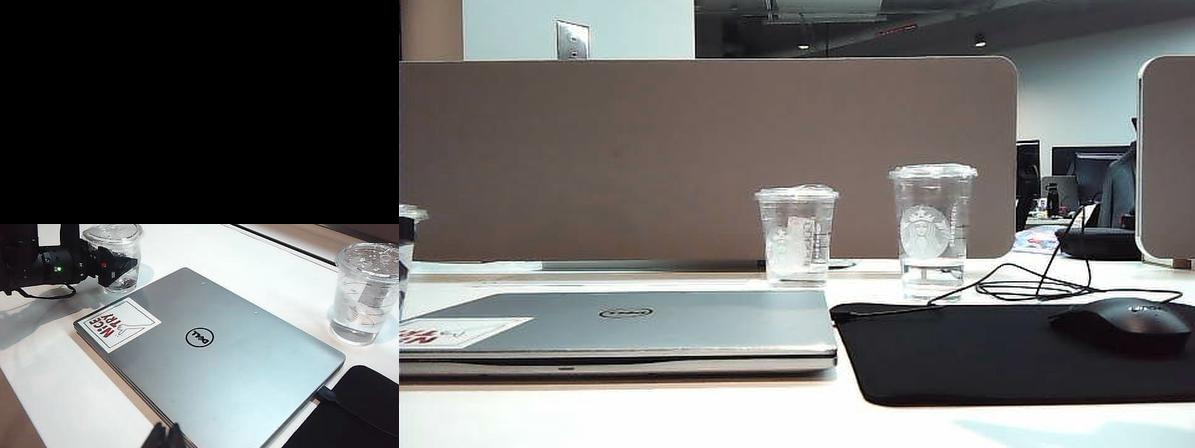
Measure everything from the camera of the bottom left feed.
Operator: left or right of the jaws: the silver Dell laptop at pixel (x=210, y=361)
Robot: Right.
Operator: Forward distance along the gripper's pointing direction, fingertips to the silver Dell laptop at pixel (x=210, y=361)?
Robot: 10.6 in.
